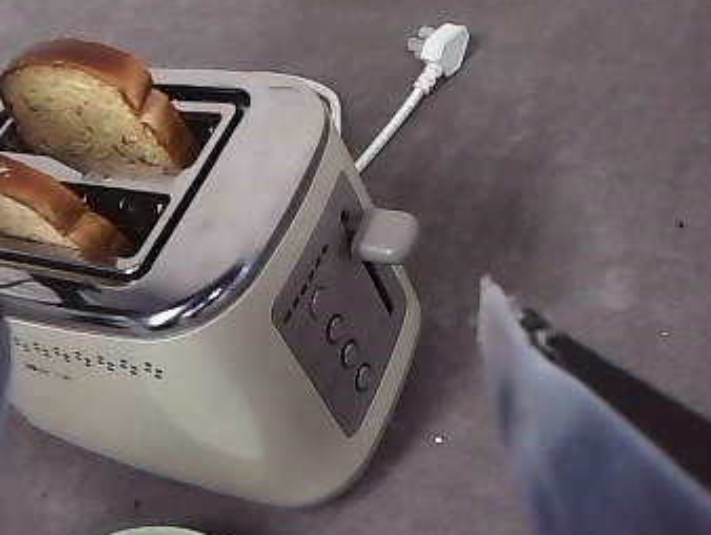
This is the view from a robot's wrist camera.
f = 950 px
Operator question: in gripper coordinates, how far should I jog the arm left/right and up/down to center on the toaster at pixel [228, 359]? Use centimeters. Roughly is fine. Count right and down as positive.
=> -1, 16
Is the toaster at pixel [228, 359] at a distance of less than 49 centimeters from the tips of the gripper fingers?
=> Yes.
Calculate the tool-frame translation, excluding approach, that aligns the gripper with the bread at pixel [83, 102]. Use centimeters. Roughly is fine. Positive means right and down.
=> -8, 8
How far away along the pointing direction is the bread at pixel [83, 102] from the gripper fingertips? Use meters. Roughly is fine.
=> 0.33
